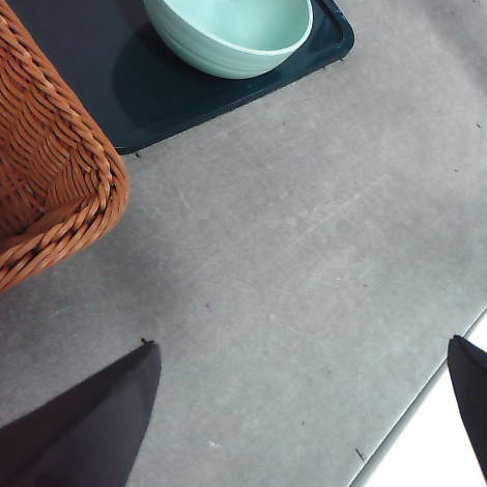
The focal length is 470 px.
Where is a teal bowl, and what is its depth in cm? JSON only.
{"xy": [244, 18], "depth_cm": 37.9}
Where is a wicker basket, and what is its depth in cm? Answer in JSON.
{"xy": [48, 180], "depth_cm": 25.8}
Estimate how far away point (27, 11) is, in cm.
30.8
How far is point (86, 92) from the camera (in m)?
0.306
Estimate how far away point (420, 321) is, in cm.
37.4
